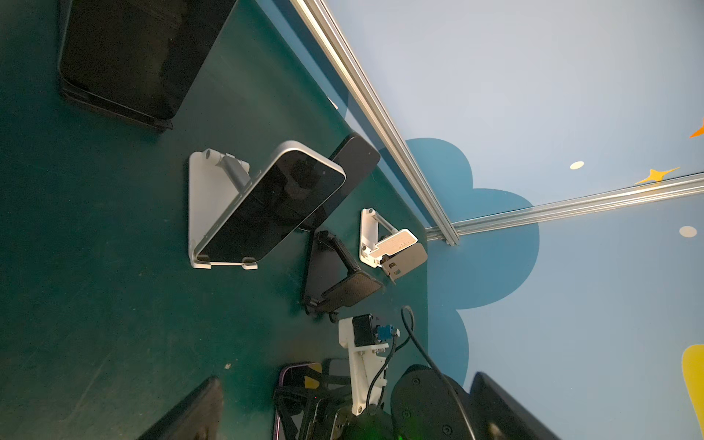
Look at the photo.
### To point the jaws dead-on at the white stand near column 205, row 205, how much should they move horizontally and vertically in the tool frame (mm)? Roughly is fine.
140 millimetres to the left / 7 millimetres up

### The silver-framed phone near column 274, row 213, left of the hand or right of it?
left

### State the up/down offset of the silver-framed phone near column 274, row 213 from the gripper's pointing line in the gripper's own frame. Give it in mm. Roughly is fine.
12 millimetres up

